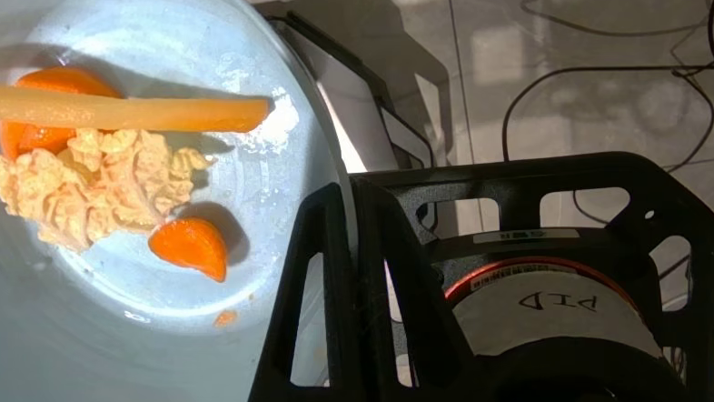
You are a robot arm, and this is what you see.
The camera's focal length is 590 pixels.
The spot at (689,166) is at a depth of 110 centimetres.
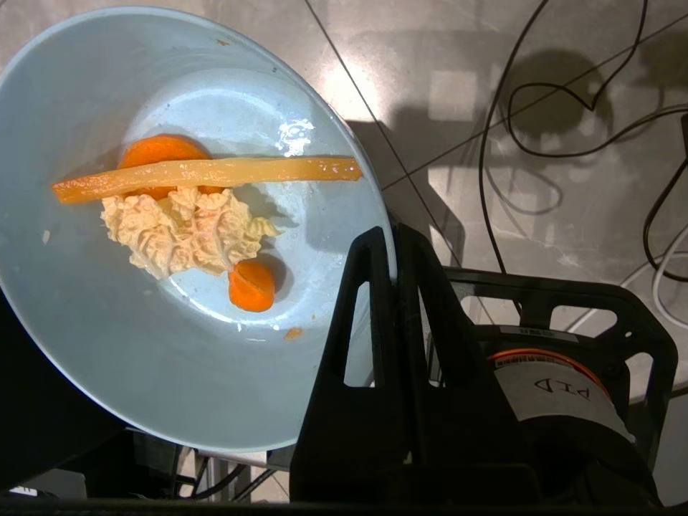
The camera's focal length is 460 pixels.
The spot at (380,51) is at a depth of 71 centimetres.
